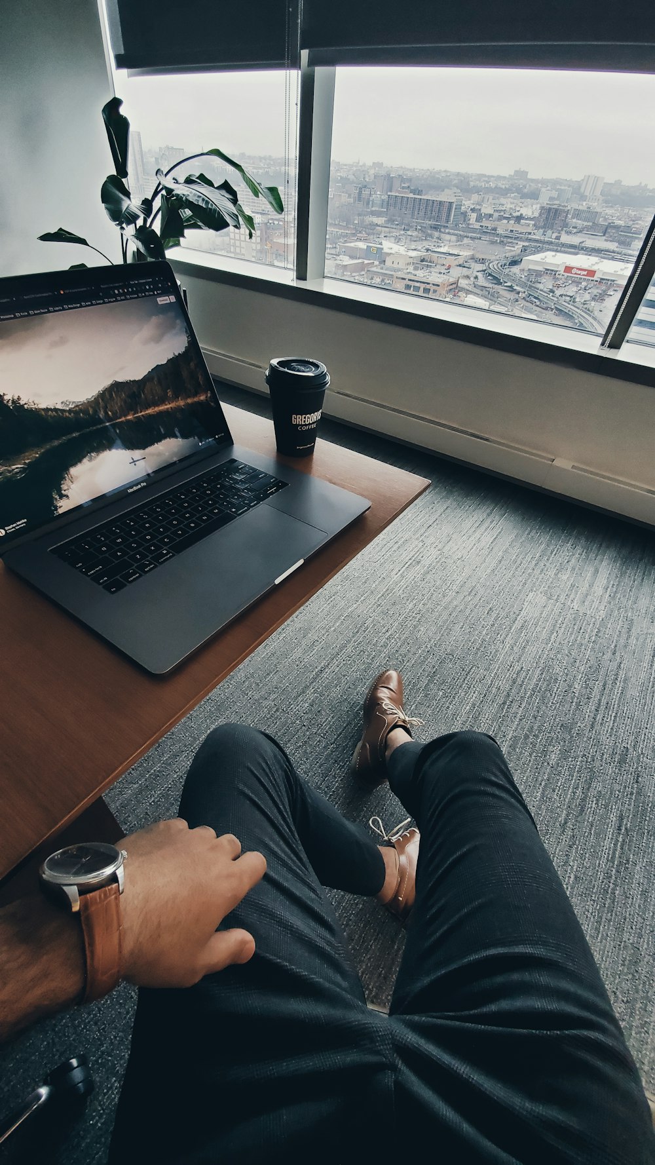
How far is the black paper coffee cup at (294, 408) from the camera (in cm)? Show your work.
Opposite edges: (297, 358), (297, 457)
Real size ≈ 16.9 cm
Apparent size = 457 − 358 = 99 px
Focal length ≈ 510 px
Distance = focal length × real size ÷ apparent size = 510 × 16.9 ÷ 99 = 87.1 cm
